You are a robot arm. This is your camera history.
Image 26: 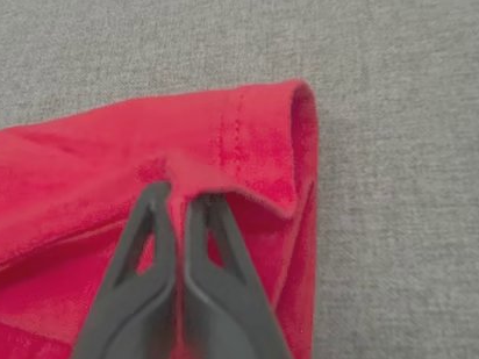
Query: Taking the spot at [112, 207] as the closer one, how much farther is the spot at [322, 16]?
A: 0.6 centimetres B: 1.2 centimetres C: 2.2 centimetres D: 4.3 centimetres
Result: D
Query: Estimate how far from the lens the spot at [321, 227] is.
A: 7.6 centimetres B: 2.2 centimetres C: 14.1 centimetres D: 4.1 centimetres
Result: C
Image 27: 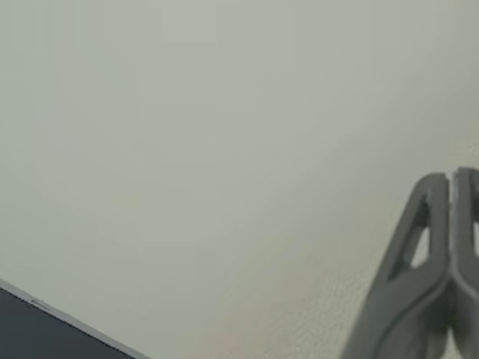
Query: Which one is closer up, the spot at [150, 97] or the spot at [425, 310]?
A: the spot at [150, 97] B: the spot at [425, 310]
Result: B
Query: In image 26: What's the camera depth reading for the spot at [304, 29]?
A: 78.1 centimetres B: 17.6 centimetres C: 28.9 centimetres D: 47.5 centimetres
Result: B
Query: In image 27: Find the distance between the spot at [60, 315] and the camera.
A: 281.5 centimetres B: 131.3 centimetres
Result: B
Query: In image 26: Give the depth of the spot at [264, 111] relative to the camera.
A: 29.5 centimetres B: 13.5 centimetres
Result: B
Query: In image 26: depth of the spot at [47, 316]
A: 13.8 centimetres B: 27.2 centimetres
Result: A
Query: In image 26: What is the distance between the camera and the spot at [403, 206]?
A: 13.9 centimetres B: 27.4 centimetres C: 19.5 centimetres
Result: A
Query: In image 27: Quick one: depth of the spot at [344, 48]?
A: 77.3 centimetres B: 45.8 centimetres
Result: A
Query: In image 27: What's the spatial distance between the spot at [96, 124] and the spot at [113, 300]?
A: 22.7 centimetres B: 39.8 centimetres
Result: B
